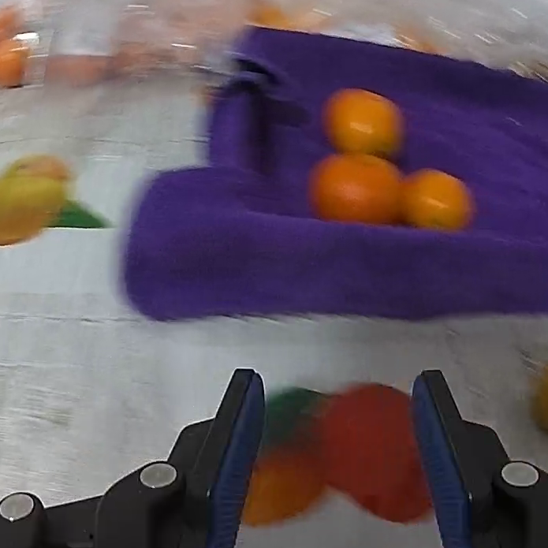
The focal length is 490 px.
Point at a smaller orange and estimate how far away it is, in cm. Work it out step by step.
Pixel: (360, 120)
Opposite edges: (323, 118), (402, 126)
Apparent size = √((402 − 323)² + (126 − 118)²) = 79 px
True size ≈ 3.9 cm
Depth = focal length × true size / apparent size = 490 × 3.9 / 79 = 24.2 cm
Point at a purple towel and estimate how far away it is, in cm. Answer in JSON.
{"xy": [229, 237], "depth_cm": 15.8}
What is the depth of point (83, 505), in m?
0.070
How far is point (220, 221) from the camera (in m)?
0.157
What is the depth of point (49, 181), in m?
0.206
